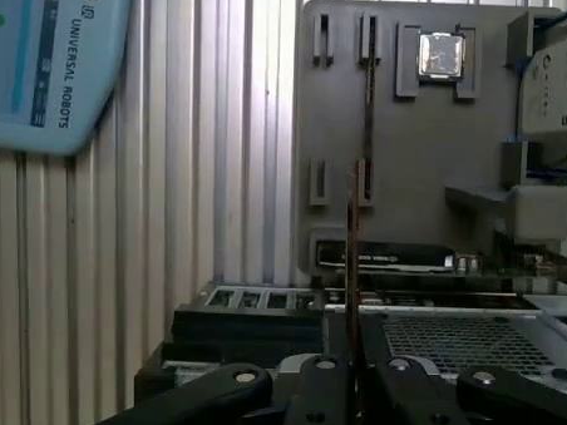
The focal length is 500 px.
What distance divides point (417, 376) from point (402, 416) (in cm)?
1.8

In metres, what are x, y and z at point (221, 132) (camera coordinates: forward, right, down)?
(0.395, -0.049, -0.064)

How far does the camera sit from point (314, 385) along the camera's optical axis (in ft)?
0.361

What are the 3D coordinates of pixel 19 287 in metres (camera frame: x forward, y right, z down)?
(0.419, -0.215, 0.061)

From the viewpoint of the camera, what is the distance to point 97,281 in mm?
417

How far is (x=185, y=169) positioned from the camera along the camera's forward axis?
1.308ft

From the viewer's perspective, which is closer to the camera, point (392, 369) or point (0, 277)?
point (392, 369)

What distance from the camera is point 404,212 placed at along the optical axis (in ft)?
1.279

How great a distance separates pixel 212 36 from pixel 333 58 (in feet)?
0.319

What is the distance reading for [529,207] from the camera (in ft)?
0.823

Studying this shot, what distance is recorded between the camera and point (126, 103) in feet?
1.298

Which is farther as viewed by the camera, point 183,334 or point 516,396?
point 183,334

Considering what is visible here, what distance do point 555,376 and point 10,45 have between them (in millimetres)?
412

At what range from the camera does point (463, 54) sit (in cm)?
36.3

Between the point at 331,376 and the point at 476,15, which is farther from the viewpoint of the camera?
the point at 476,15

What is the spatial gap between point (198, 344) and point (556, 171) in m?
0.256

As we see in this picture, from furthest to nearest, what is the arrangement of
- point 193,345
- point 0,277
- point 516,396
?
point 0,277 → point 193,345 → point 516,396

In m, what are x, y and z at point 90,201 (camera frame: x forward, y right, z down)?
(0.405, -0.153, -0.009)

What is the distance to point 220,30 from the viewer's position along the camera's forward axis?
0.386 m

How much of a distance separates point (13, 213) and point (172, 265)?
0.133 m

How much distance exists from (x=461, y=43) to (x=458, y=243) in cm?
15.6

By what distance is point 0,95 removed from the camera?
1.213 feet

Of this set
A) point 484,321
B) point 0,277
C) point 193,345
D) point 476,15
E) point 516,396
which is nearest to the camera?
point 516,396
